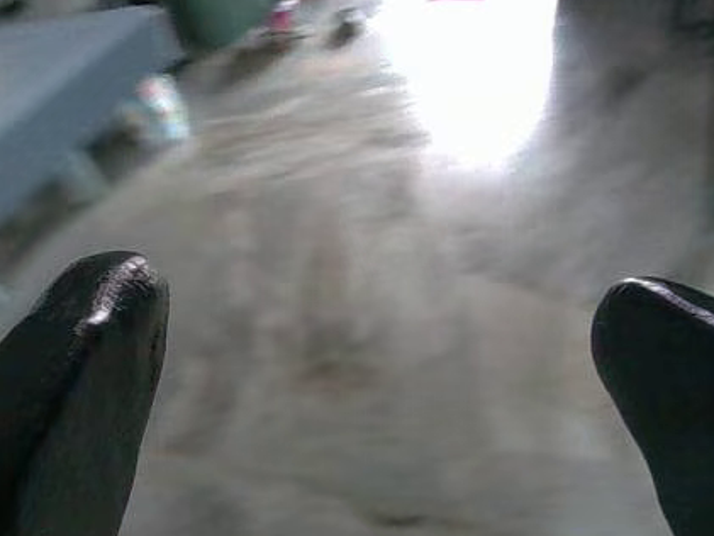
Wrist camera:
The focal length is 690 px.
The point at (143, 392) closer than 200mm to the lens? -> Yes.
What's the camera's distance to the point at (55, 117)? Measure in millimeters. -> In this image, the depth of the point at (55, 117) is roughly 435mm.
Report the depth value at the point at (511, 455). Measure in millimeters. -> The camera is separated from the point at (511, 455) by 939mm.
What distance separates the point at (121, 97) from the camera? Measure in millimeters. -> From the viewpoint of this photo, the point at (121, 97) is 483mm away.
